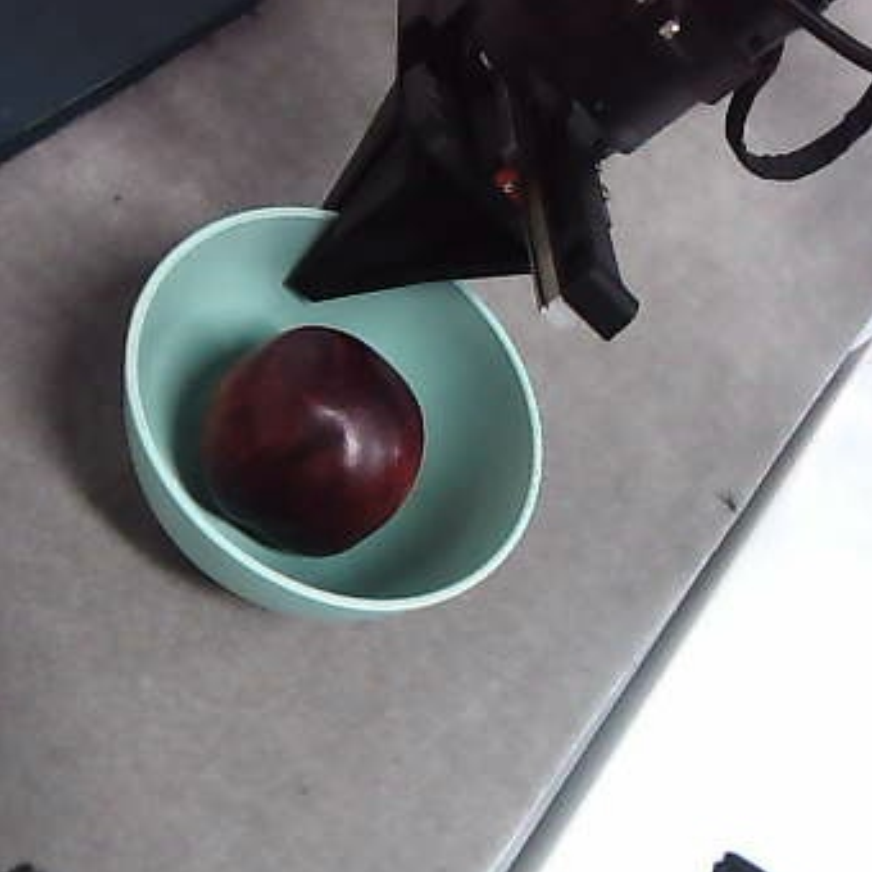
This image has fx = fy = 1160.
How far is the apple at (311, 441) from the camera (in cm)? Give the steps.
Physical span ~ 6.0 cm
Endpoints: (233, 520), (388, 365)
Span in pixels = sqrt((388 - 233)**2 + (520 - 365)**2) = 219 px
Depth = focal length * physical span / span in pixels = 1160 * 6.0 / 219 = 31.8 cm
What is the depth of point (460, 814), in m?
0.35
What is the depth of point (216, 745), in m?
0.33
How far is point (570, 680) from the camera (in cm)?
38.3
